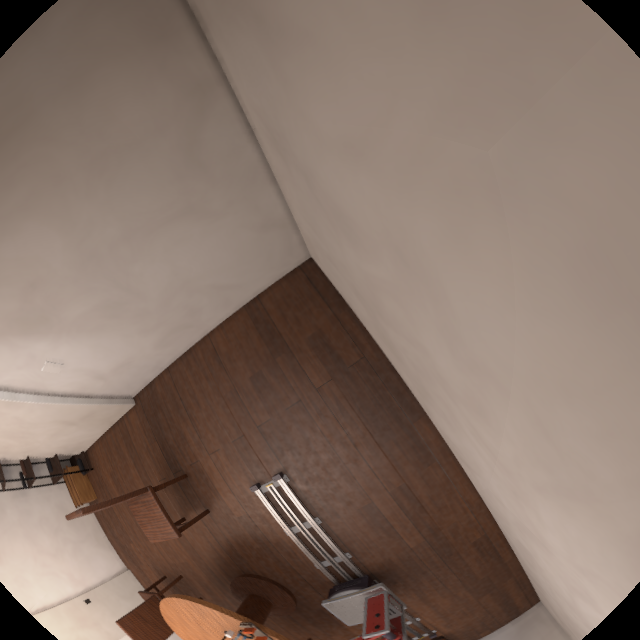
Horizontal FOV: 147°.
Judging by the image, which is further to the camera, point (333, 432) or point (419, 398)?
point (333, 432)

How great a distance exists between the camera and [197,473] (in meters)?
1.61

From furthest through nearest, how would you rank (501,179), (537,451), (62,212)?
(62,212) → (537,451) → (501,179)

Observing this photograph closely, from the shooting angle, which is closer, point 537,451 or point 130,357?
point 537,451

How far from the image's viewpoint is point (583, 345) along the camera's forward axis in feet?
0.50

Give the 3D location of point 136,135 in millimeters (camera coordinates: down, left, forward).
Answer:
(-603, 600, 494)

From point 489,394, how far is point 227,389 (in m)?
1.71

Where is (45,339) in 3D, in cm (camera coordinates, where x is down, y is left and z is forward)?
(10.5, 148.2, 74.7)

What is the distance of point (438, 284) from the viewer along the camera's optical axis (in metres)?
0.41

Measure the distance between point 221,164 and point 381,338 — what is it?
1166 mm

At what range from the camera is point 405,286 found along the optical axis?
22.13 inches

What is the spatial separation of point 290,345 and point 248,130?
4.404 ft

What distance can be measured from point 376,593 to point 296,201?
2.45 m

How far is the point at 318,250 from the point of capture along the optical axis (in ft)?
4.51

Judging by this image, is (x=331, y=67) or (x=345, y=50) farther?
(x=331, y=67)

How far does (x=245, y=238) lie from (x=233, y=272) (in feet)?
0.89

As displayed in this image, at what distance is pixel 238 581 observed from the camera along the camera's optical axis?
1.24 m

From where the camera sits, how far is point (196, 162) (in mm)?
739

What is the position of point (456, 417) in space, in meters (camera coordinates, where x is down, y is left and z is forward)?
(0.375, -0.525, 0.808)

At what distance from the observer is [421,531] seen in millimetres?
1235

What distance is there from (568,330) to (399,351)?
37.51 inches

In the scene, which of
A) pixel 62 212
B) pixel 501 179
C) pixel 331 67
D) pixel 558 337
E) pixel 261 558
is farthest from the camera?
pixel 261 558

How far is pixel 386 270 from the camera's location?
61.2cm
